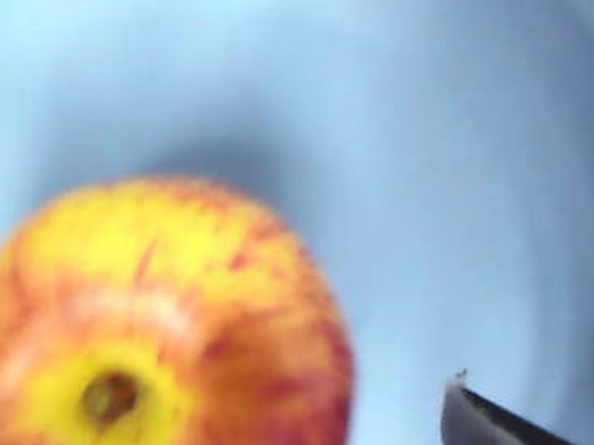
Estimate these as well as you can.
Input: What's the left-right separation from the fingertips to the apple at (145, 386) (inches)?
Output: Left 0.3 in
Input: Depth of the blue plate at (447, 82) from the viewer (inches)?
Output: Approx. 6.8 in
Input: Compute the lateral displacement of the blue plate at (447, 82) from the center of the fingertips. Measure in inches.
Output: Right 2.3 in
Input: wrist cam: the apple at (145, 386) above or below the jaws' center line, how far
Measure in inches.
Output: Up 0.6 in
